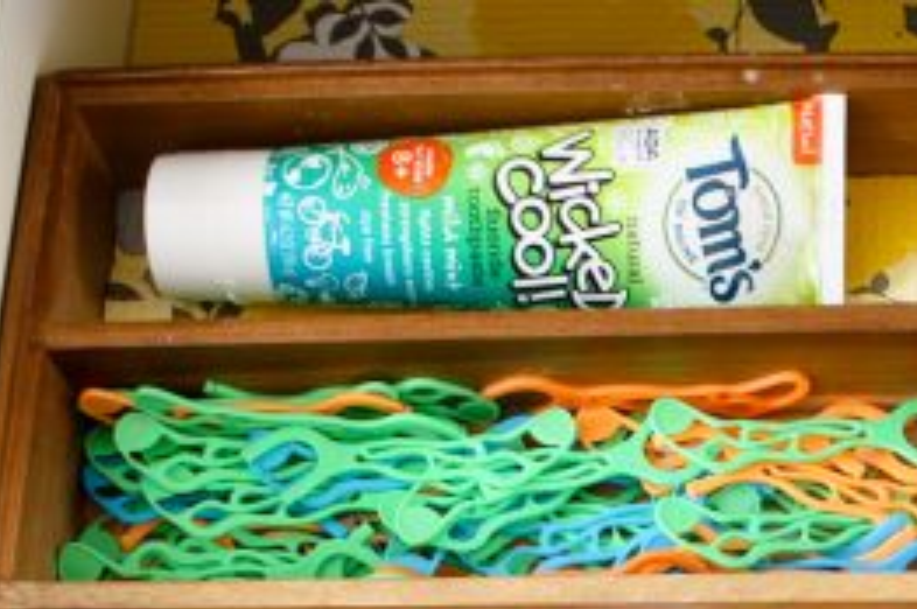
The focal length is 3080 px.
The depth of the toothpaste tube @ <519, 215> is 71.3cm.
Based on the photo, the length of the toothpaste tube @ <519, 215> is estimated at 16.1cm.
